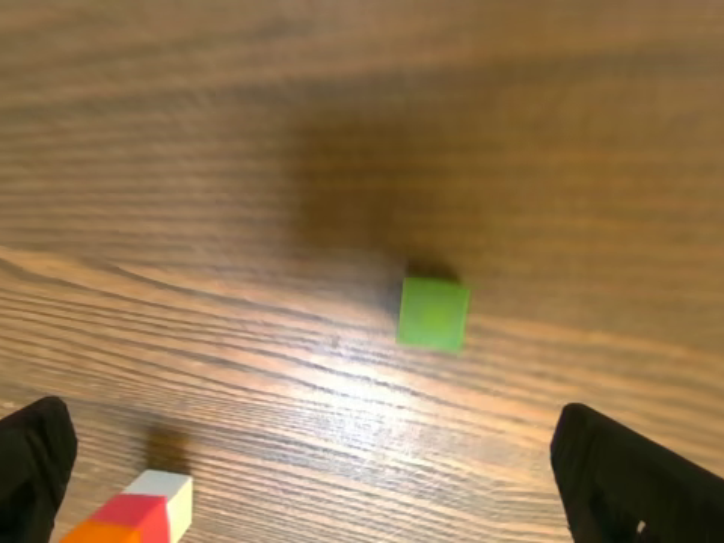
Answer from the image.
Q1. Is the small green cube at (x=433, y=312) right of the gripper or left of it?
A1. Right.

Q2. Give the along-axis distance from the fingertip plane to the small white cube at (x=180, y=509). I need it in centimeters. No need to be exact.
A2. 8 cm.

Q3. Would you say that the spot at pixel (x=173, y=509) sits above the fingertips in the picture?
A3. No.

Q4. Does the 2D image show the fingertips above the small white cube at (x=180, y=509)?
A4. Yes.

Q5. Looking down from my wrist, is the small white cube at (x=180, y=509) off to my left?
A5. Yes.

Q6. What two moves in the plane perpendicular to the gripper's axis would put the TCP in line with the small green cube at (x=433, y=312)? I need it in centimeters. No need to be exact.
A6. Right by 5 cm, down by 3 cm.

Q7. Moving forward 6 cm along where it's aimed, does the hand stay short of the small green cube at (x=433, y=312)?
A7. Yes.

